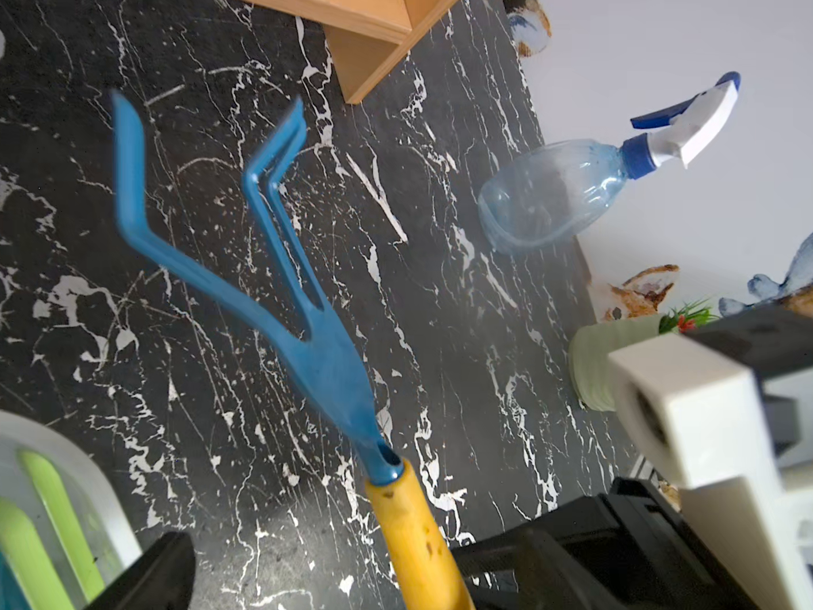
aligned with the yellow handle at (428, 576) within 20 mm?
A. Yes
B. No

B. No

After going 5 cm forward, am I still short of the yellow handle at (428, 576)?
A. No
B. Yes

A. No

